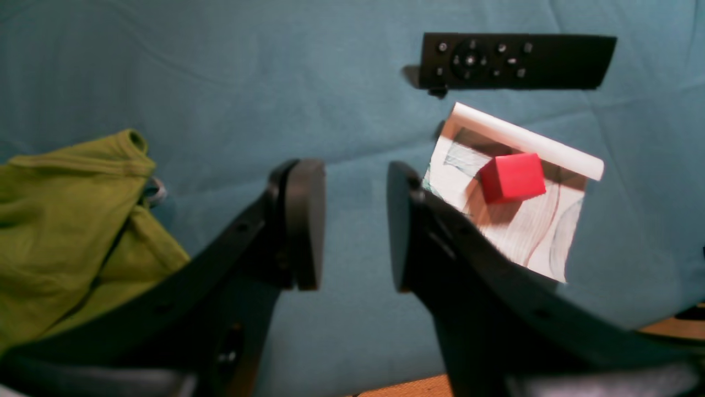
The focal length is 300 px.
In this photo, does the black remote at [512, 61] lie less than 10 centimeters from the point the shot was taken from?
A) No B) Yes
A
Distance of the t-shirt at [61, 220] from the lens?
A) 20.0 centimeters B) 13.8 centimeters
A
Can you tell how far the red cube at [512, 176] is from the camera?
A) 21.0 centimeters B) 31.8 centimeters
A
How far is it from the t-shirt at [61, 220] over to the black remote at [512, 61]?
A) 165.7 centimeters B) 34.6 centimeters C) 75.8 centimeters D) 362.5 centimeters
B
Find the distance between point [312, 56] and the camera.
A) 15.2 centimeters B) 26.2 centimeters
B
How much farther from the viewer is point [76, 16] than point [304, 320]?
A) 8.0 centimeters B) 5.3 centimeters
B
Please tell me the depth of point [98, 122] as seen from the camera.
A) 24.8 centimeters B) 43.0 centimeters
A
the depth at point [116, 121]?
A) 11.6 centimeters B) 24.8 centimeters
B
